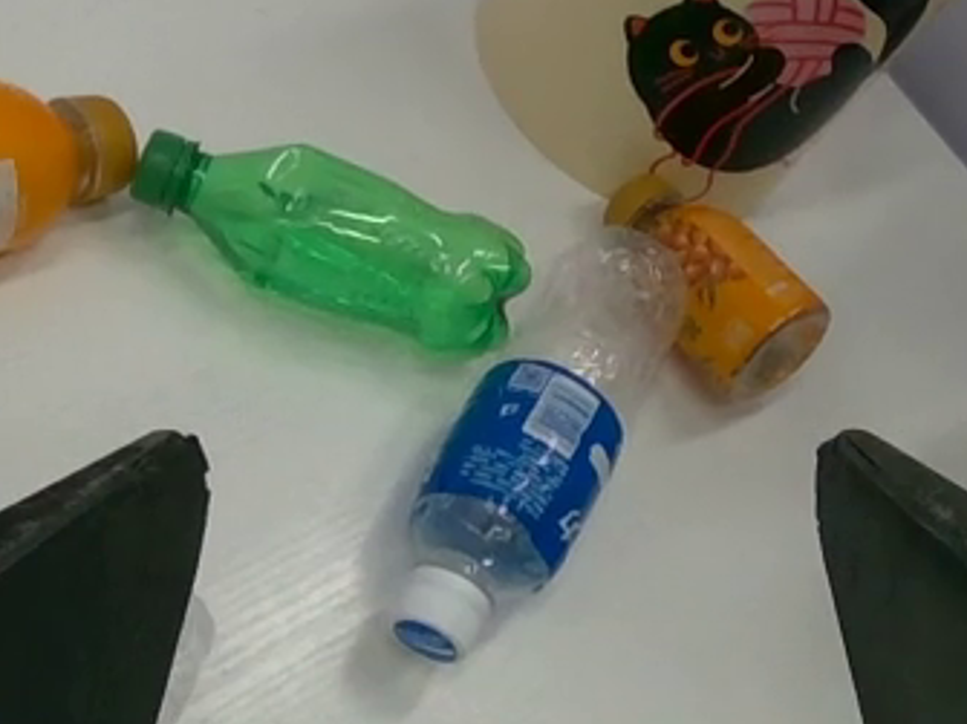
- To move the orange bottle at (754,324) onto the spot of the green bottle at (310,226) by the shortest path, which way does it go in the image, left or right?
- left
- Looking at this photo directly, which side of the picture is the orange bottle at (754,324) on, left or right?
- right
